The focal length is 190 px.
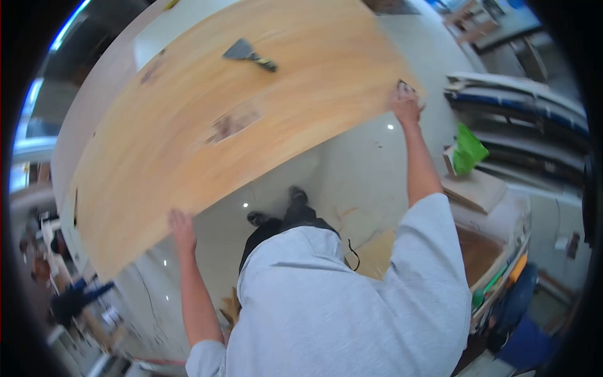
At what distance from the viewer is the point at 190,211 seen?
525mm

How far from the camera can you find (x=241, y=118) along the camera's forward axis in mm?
501

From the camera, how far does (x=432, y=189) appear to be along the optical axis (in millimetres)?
332

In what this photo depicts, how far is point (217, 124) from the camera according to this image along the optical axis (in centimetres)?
50.6

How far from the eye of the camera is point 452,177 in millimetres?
1111

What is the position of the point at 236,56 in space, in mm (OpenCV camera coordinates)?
(-216, -445, 456)

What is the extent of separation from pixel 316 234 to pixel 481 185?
127.6cm

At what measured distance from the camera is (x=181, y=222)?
1.685 feet

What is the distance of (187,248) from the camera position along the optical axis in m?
0.440

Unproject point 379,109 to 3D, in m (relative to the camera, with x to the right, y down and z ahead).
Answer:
(0.227, -0.269, 0.511)

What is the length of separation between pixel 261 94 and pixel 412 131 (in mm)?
425

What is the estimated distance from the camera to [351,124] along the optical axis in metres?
0.508

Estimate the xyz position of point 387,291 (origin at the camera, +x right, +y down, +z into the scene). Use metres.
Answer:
(0.109, 0.122, 0.214)

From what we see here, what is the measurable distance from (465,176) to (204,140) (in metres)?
1.560

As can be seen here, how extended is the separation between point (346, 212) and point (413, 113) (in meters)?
1.018

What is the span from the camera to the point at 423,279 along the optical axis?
0.635 ft
